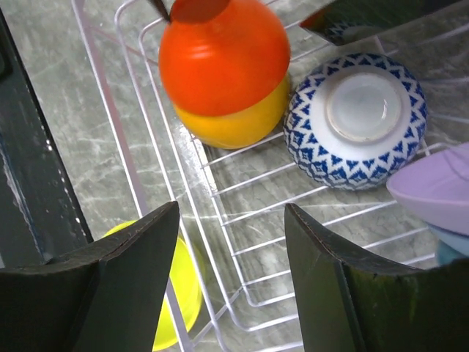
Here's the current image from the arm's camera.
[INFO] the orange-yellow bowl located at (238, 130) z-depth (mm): 240
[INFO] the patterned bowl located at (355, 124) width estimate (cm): 10.7
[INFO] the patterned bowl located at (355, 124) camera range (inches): 7.9
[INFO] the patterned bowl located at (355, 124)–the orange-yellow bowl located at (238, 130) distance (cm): 9.1
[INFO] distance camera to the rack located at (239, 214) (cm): 29.2
